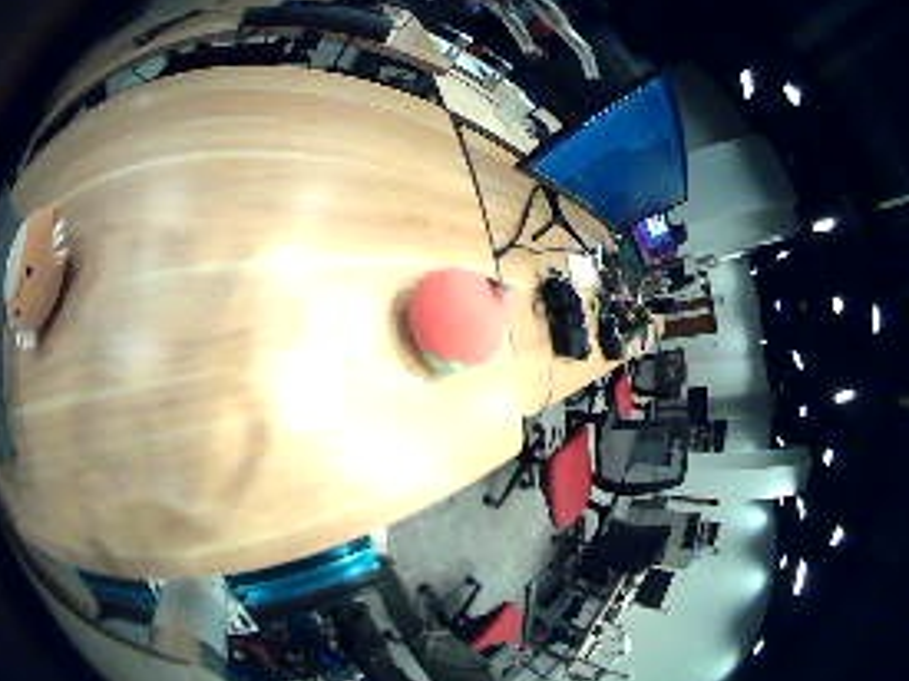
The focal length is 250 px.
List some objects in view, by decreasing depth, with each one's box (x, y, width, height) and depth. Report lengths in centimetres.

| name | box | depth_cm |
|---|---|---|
| red office chair | [612, 370, 29, 50] | 163.8 |
| red office chair | [545, 426, 50, 103] | 99.2 |
| black electronic device | [598, 307, 27, 53] | 74.7 |
| black monitor stand | [532, 185, 60, 70] | 68.5 |
| black electronic device | [539, 271, 53, 89] | 54.0 |
| red ball | [407, 268, 102, 102] | 25.0 |

